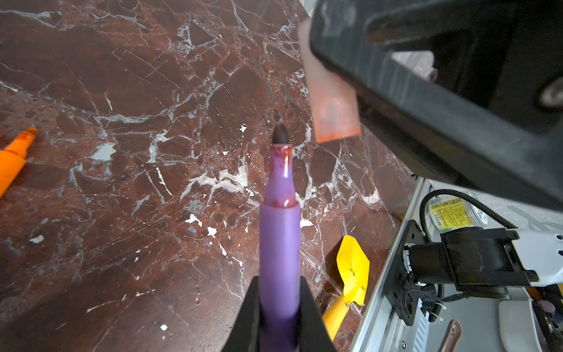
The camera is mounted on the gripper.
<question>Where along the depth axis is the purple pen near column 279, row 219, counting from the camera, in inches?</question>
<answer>2.5 in.</answer>
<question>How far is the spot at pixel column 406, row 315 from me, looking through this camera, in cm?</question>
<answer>31.9 cm.</answer>
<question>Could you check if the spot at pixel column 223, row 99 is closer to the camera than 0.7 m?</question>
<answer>Yes.</answer>
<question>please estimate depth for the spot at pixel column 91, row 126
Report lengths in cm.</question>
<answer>19.0 cm.</answer>
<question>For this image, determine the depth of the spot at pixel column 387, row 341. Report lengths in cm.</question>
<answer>29.2 cm.</answer>
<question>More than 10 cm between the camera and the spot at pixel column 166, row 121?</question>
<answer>Yes.</answer>
